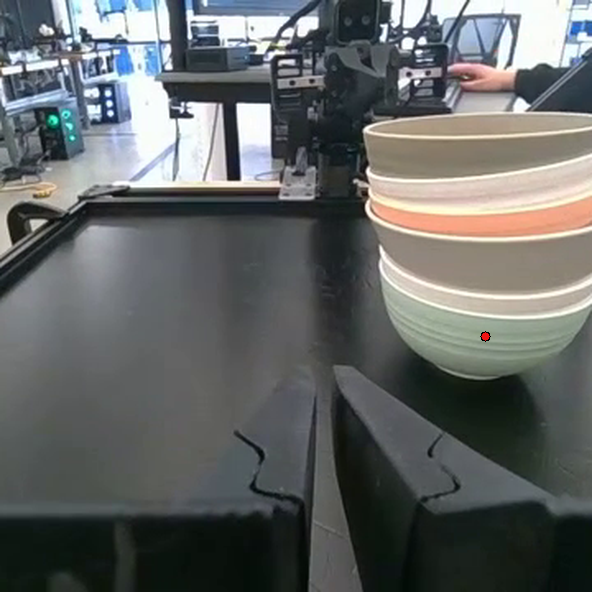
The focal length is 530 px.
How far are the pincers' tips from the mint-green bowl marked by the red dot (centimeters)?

24.5

